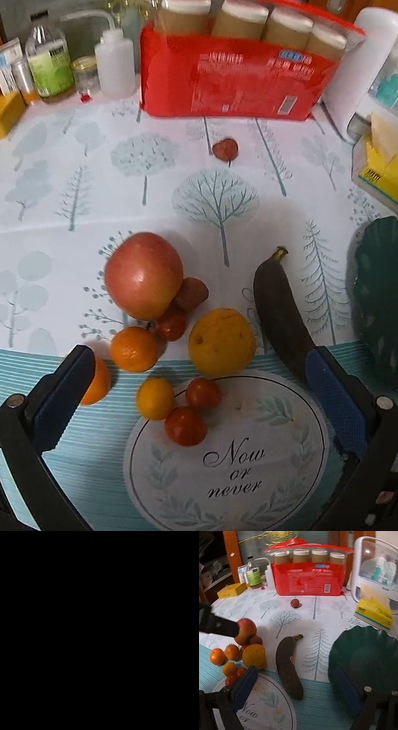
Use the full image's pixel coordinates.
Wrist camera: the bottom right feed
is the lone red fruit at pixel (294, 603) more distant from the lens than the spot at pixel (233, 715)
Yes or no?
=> Yes.
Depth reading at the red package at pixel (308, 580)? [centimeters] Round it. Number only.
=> 38
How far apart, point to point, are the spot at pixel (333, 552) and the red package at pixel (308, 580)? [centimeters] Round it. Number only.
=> 16
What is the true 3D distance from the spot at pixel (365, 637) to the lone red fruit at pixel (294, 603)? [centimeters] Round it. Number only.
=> 24
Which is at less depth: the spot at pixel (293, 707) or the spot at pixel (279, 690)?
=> spot at pixel (293, 707)
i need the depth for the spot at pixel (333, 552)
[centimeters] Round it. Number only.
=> 31
